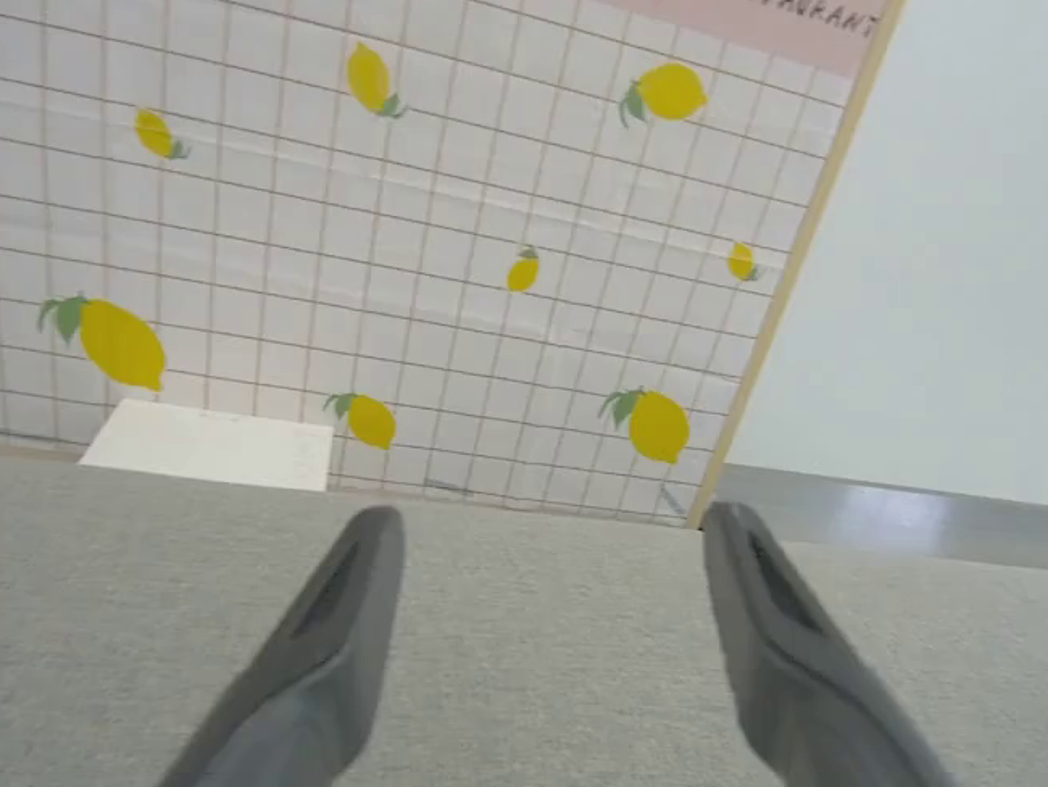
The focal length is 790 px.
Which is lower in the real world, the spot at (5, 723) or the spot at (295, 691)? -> the spot at (5, 723)
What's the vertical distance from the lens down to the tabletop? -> 7.6 inches
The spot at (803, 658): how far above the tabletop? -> 5.7 inches
